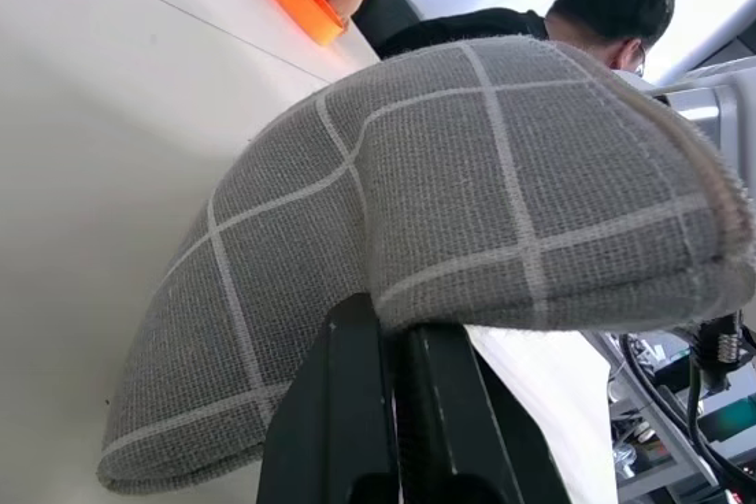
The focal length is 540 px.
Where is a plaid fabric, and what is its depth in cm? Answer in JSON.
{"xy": [484, 182], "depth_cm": 8.9}
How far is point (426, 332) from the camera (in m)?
0.075
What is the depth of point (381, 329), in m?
0.078
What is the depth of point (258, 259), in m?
0.110
